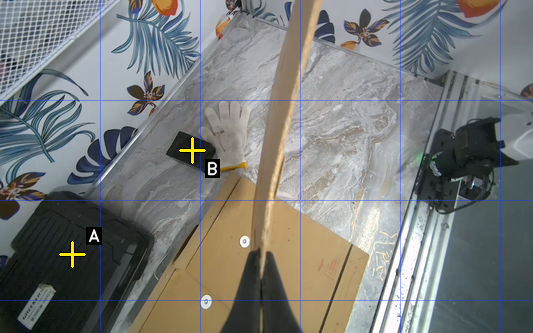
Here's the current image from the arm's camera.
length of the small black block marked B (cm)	11.2
